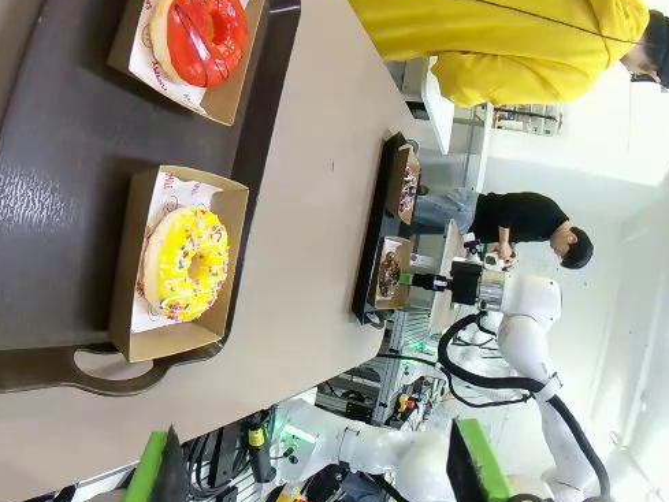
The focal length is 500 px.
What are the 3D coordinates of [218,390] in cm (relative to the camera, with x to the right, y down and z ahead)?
(-12.9, 15.4, 52.5)

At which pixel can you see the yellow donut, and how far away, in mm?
(189,260), 379 mm

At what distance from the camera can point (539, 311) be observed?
0.947 m

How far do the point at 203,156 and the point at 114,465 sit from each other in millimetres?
284

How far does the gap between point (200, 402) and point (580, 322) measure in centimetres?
489.8

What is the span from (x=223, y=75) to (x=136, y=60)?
7.6 cm

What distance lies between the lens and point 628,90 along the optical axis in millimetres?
4093

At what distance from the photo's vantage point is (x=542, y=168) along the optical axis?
4485 mm

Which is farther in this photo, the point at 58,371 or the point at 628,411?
the point at 628,411

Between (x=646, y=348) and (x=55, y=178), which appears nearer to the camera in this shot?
(x=55, y=178)

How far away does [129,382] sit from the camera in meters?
0.341

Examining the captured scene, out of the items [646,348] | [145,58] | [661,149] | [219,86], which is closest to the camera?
[145,58]

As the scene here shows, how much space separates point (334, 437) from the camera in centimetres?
108.7

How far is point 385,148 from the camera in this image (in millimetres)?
951

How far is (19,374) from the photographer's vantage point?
0.257 m

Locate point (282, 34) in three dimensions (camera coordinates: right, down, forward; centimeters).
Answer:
(-5.2, -22.3, 47.7)

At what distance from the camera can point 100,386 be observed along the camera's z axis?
0.310 meters

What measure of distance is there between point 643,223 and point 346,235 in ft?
14.666
